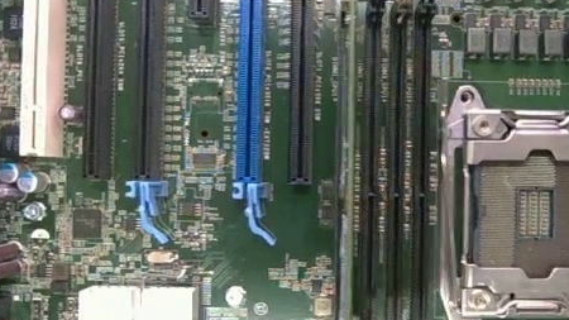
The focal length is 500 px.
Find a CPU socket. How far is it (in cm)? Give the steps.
Location: (535, 224)
Opposite edges: (537, 317), (539, 111)
Size in the image = √((539 − 537)² + (317 − 111)²) = 206 px
Physical size ≈ 8.3 cm
Distance from the camera = focal length × physical size ÷ size in the image = 500 × 8.3 ÷ 206 = 20.1 cm
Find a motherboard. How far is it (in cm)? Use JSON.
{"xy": [411, 109], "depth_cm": 20.2}
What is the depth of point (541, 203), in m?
0.20
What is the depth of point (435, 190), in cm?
20.2
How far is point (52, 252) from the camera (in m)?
0.20
